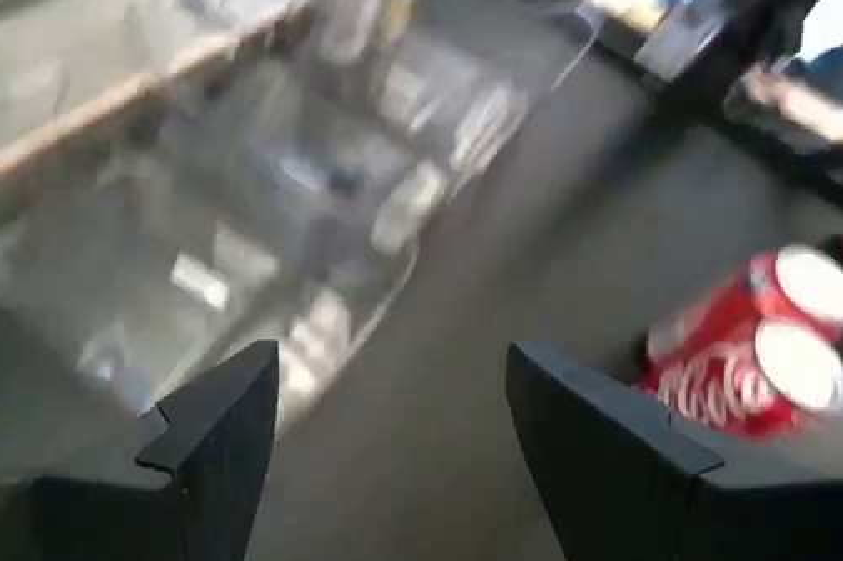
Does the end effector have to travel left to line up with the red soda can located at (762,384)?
No
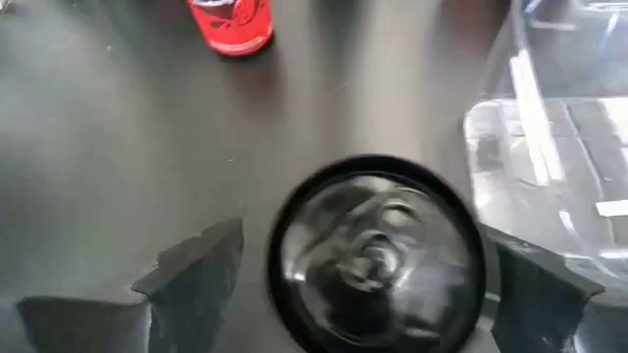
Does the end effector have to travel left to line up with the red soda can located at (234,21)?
Yes
